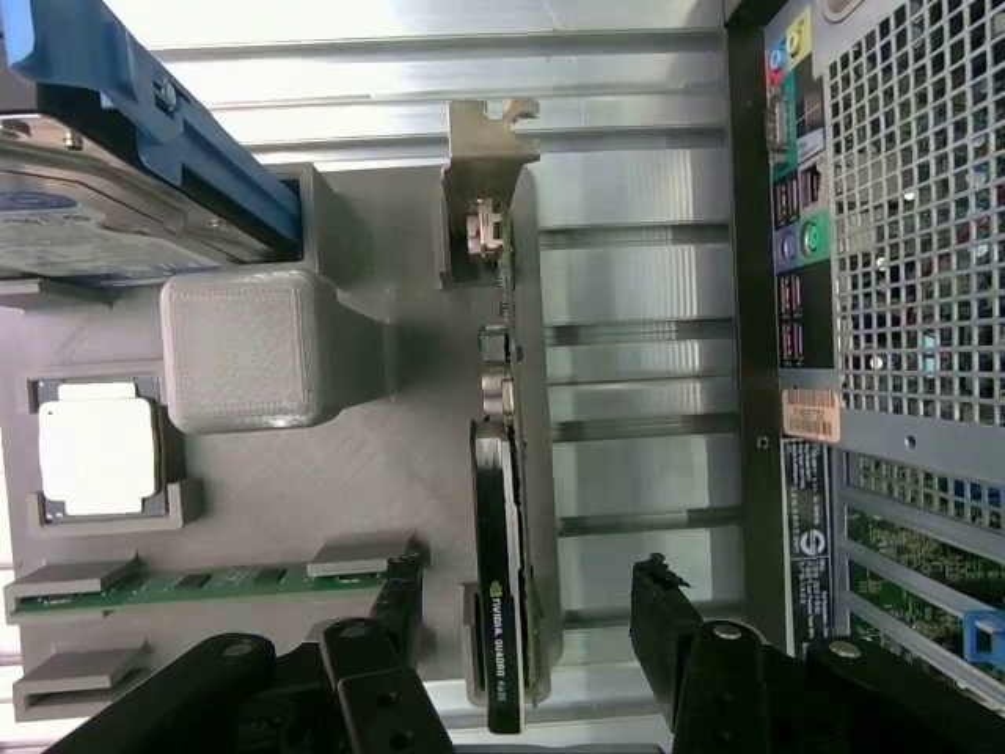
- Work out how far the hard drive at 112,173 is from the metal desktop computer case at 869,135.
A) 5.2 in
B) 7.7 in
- B) 7.7 in
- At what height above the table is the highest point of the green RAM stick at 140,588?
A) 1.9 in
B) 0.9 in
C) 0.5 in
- B) 0.9 in
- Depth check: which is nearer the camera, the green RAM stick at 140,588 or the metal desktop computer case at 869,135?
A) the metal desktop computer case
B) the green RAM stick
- A) the metal desktop computer case
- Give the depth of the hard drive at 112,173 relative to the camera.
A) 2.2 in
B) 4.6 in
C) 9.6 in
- B) 4.6 in
